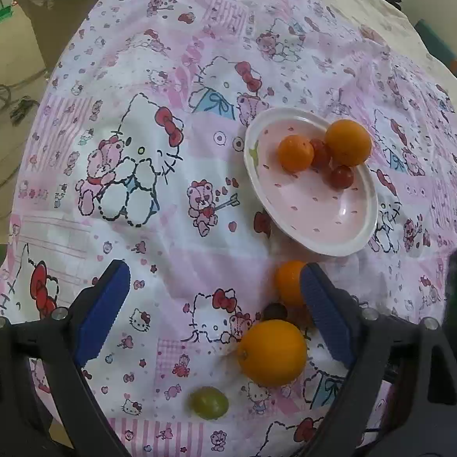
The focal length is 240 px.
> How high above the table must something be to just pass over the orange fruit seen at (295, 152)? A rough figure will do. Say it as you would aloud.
three centimetres
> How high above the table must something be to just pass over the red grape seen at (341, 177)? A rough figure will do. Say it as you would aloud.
two centimetres
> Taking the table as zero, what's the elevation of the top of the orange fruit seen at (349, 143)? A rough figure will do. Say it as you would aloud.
six centimetres
